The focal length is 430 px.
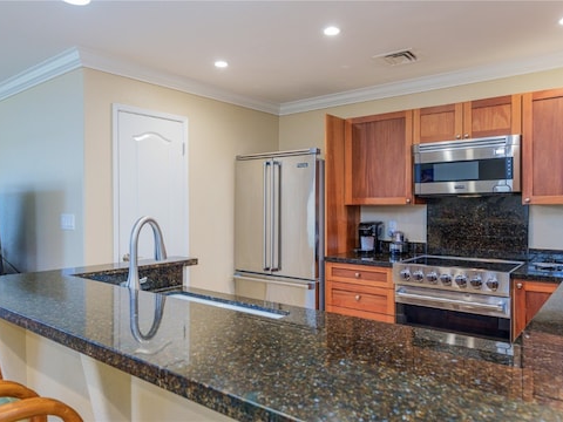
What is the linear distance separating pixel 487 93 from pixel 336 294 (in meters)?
2.03

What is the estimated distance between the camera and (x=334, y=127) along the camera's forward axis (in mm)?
3751

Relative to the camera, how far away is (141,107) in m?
3.44

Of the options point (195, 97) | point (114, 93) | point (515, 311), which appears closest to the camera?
point (515, 311)

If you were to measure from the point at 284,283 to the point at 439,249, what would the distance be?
137 cm

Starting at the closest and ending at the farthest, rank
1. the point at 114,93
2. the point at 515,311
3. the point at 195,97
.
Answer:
1. the point at 515,311
2. the point at 114,93
3. the point at 195,97

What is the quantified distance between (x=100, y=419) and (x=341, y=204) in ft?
9.91

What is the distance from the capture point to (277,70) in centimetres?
348

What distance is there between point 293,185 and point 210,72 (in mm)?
1189

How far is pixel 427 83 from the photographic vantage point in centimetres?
371

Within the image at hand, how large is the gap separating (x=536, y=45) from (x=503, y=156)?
76 centimetres

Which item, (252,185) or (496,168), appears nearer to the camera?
(496,168)

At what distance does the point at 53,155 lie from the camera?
11.0 feet

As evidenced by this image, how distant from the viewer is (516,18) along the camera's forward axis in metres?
2.53

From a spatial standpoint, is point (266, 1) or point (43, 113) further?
point (43, 113)

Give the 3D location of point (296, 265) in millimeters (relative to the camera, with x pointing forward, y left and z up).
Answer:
(3809, -128, -482)

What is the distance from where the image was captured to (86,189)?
3.08 meters

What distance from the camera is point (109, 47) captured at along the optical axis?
2.97 metres

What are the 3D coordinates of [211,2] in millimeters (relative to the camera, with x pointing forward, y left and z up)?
(2323, 379, 1128)

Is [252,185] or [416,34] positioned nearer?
[416,34]

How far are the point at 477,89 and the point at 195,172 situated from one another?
8.17 ft

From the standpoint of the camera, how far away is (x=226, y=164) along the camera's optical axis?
4230mm

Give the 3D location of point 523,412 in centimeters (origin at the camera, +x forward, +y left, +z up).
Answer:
(62, -34, -28)
